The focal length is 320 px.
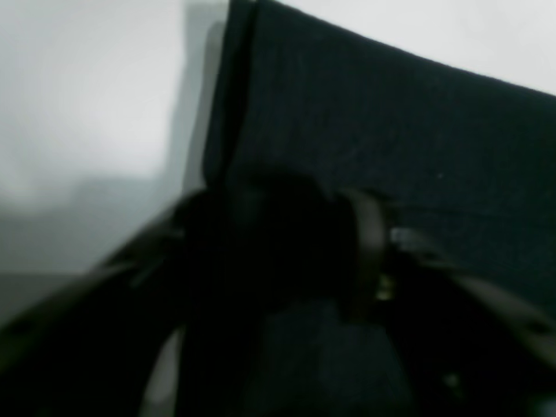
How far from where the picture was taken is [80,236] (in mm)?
110

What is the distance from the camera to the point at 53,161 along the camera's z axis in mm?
109

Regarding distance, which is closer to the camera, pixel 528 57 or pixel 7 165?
pixel 7 165

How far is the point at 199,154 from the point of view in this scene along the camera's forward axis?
0.120 m

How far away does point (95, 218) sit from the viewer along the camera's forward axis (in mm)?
112

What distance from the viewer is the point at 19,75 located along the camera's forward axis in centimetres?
10.8

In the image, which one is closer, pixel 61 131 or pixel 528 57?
pixel 61 131

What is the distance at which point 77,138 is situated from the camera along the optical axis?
11.1 cm

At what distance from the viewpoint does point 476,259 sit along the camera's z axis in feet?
0.458

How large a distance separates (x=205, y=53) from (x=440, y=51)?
11.9 cm

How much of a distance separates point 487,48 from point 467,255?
114mm

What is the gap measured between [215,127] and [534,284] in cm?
16.3

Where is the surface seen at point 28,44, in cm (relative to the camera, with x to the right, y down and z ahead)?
(-8.7, -5.7, 11.0)

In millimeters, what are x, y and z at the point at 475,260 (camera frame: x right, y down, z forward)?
(89, 23, 140)

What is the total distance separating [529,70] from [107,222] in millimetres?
224

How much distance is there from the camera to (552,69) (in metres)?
0.177

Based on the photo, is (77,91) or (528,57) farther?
(528,57)

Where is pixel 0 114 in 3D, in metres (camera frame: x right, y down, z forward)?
(-0.094, -0.032, 0.106)

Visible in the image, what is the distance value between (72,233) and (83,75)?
2.22 inches

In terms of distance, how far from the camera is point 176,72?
0.121m

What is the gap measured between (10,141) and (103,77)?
0.038 meters
